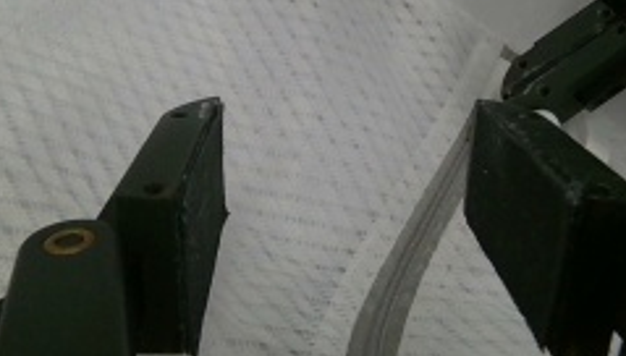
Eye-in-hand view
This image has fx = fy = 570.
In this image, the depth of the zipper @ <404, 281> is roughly 17.0 cm.
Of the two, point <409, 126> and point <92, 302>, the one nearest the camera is point <92, 302>.
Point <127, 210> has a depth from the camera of 7.5 cm.
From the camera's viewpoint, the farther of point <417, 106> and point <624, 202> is point <417, 106>.
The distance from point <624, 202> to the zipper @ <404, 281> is 10.2 cm.
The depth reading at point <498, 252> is 9.6 cm.
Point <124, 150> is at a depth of 15.5 cm.
